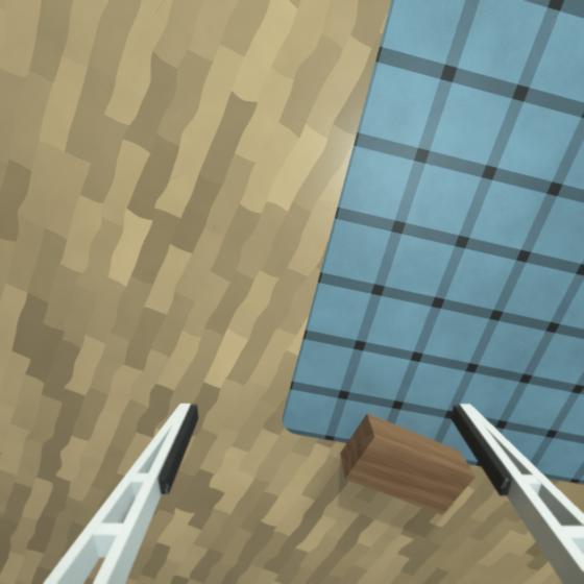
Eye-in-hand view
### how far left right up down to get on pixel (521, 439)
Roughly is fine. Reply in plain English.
To face pixel (521, 439) head-on, the hand should translate 176 mm to the right and 128 mm down.

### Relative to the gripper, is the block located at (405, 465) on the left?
No

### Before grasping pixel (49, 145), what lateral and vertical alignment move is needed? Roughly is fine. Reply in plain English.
In the wrist camera view, aligning the jaws with pixel (49, 145) takes a move of 156 mm to the left and 92 mm up.

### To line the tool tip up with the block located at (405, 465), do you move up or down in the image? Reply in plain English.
For the jaws to point directly at the block located at (405, 465), the camera frame direction is down.

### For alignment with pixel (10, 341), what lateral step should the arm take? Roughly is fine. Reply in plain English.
The left/right gap between the gripper fingers and pixel (10, 341) measures 214 mm to the left.

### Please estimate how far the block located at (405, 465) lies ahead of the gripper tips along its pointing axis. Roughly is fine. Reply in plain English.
Looking down the gripper's axis, the fingertips are behind the block located at (405, 465) by 98 mm.

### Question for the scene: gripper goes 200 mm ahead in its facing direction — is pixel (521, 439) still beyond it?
No

